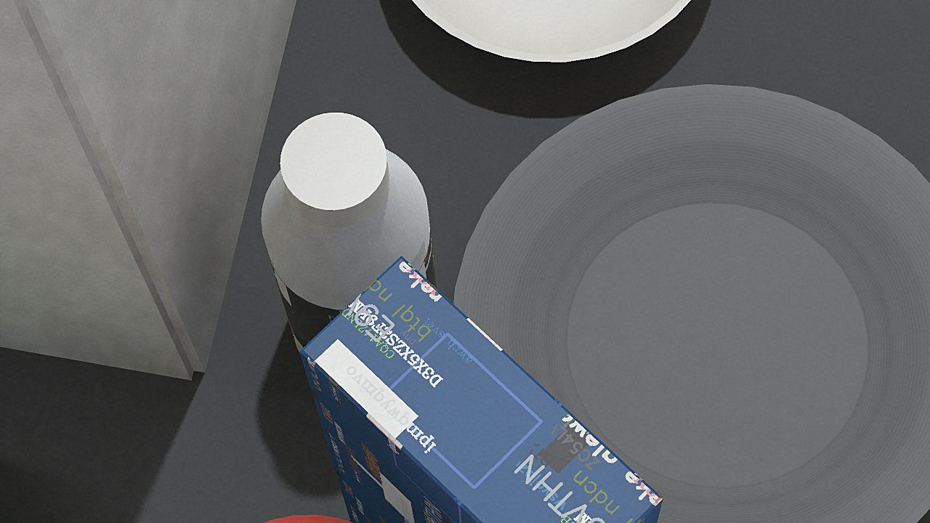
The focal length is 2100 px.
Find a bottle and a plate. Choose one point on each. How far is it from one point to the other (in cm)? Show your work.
Bottle: at (340, 219), depth ≈ 59.0 cm
Plate: at (724, 302), depth ≈ 70.8 cm
Gap in the image plane ≈ 12.5 cm
Depth gap = 70.8 - 59.0 = 11.8 cm
Distance = √(gap in the image plane² + depth gap²) = √(12.5² + 11.8²) = 17.2 cm
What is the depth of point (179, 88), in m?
0.605
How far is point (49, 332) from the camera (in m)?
0.686
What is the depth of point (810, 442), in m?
0.689
